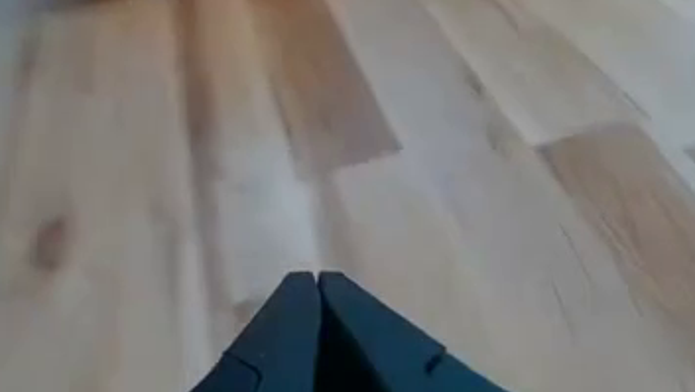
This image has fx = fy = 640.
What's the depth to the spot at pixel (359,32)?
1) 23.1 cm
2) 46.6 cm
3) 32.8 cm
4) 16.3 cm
3
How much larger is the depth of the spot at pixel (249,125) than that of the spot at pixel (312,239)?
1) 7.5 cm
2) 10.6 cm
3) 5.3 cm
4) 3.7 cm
3
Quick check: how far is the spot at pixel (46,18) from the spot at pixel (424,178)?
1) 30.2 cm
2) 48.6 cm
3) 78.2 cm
1
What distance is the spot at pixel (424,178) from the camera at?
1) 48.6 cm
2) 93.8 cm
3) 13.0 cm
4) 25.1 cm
4
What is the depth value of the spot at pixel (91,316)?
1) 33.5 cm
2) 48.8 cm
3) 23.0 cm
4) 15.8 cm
3
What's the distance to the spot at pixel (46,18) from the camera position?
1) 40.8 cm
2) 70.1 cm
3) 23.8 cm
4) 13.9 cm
1
